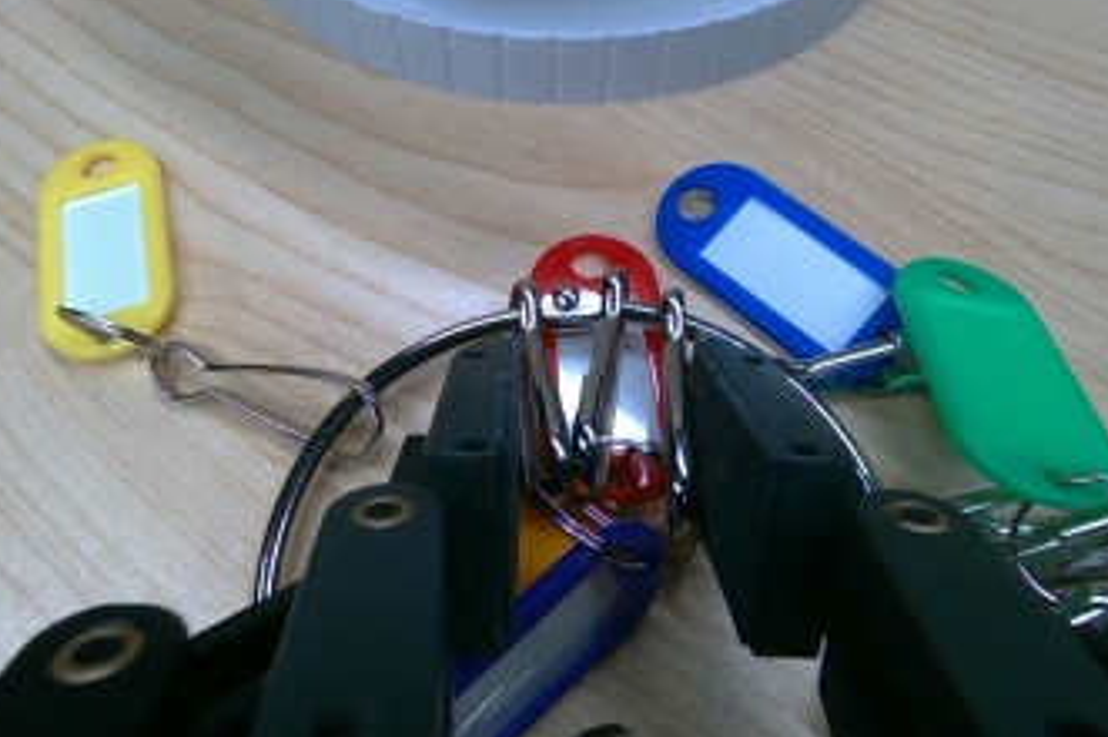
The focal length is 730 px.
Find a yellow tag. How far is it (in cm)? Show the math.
Position in the image: (102, 256)
Edges: (40, 254), (167, 246)
Size in the image = sqrt((167 - 40)**2 + (254 - 246)**2) = 127 px
True size ~ 2.2 cm
Depth = focal length * true size / size in the image = 730 * 2.2 / 127 = 12.6 cm
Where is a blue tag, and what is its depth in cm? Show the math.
Position in the image: (758, 249)
Edges: (667, 190), (882, 337)
Size in the image = sqrt((882 - 667)**2 + (337 - 190)**2) = 260 px
True size ~ 4.3 cm
Depth = focal length * true size / size in the image = 730 * 4.3 / 260 = 12.1 cm
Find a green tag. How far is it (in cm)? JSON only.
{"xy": [1025, 427], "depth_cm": 9.3}
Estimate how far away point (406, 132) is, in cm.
14.1
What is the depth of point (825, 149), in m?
0.140
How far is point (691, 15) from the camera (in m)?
0.135
